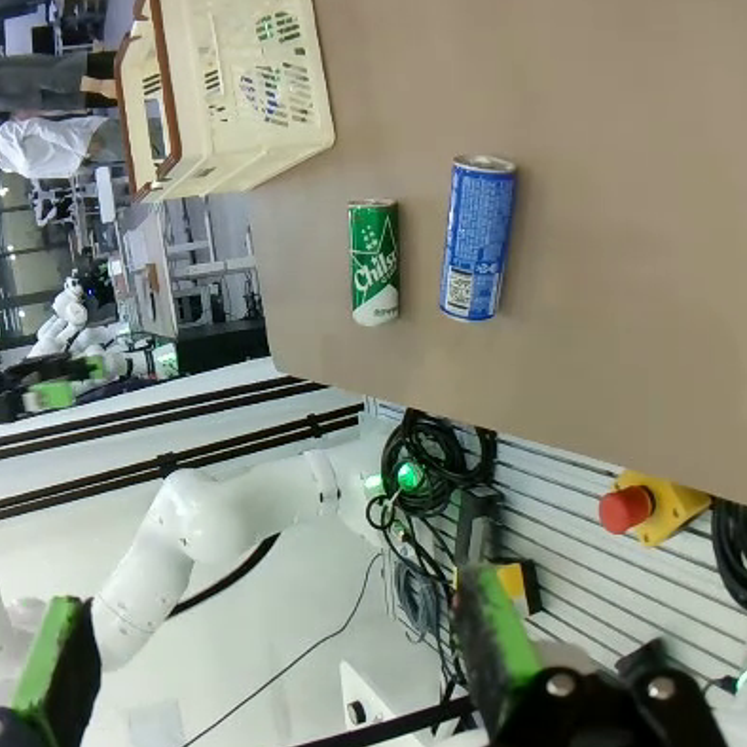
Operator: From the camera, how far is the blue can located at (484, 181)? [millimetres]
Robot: The blue can located at (484, 181) sits about 500 millimetres away.
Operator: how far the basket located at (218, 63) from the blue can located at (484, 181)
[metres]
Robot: The distance is about 0.399 metres.
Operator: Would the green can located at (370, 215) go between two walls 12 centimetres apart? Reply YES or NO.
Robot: YES
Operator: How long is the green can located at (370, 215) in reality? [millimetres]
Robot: It measures roughly 135 millimetres.
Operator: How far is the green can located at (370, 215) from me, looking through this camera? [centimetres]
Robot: Its depth is about 69.2 centimetres.
